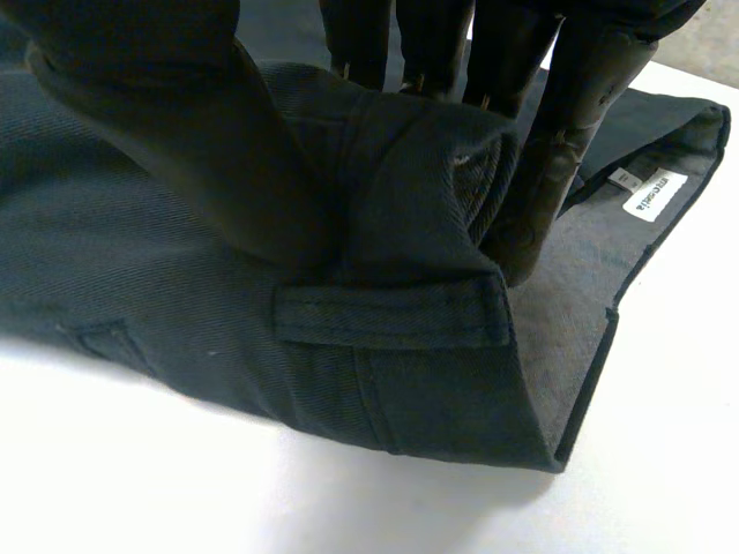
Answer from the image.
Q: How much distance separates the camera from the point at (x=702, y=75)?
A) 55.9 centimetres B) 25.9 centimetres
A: A)
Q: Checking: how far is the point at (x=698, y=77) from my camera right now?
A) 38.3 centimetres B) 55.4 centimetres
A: B)
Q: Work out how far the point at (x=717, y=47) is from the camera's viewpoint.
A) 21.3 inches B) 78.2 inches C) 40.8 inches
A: A)
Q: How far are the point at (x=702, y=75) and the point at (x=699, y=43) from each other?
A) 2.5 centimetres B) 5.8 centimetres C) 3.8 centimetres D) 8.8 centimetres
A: C)
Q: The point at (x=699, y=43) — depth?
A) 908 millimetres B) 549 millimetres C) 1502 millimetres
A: B)
